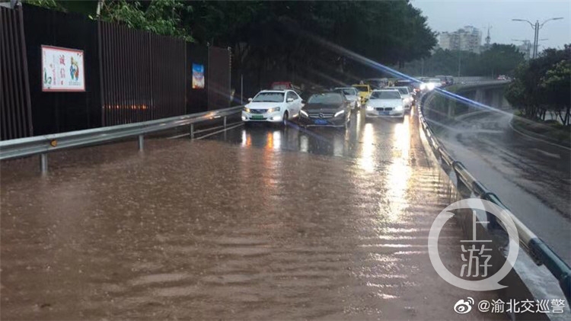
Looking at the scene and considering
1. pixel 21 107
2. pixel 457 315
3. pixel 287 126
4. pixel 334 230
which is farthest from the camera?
pixel 287 126

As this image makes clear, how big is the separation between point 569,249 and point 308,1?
87.1 ft

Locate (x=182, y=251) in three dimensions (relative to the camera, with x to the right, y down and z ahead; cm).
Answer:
(-112, 98, 577)

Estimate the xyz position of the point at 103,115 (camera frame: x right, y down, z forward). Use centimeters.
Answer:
(-479, -119, 1406)

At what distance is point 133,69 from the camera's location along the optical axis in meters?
15.6

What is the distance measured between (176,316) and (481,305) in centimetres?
268

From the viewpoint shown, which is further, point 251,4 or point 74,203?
point 251,4

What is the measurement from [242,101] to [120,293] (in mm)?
29002

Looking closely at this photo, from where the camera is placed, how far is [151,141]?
15.1m

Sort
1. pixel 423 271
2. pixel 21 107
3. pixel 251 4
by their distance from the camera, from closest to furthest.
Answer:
pixel 423 271, pixel 21 107, pixel 251 4

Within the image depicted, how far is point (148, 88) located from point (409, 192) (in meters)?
10.1

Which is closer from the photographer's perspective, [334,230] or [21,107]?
[334,230]

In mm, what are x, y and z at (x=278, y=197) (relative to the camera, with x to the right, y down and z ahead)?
(-117, 590, 8609)

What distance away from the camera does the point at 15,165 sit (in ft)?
33.4

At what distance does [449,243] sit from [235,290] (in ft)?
9.85

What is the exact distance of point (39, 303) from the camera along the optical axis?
4367 millimetres

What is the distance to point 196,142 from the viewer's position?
50.4ft

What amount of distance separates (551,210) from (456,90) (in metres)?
57.7

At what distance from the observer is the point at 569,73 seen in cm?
3403

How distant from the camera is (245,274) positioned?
5191 millimetres

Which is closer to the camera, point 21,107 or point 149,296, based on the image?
point 149,296

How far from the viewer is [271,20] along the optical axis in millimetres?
33438

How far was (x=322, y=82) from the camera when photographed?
52062mm
